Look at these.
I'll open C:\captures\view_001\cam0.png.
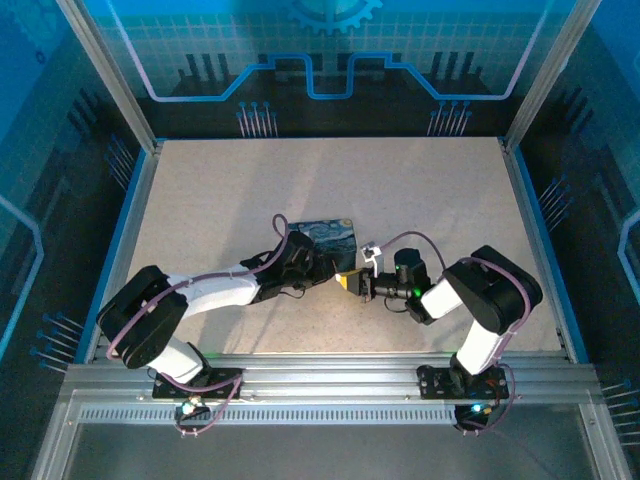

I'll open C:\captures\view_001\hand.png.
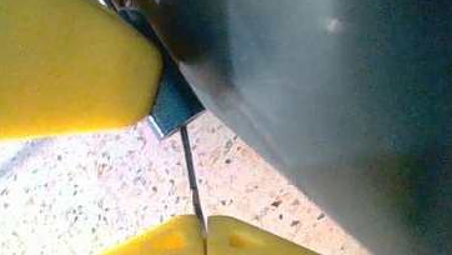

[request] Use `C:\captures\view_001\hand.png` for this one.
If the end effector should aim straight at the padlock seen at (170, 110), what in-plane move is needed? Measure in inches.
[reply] The offset is 0.3 in to the left and 0.9 in up.
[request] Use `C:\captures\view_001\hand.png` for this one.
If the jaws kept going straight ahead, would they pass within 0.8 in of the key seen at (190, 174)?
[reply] No
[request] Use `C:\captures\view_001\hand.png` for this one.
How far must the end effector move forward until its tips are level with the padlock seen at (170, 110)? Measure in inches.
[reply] Estimated 0.4 in.
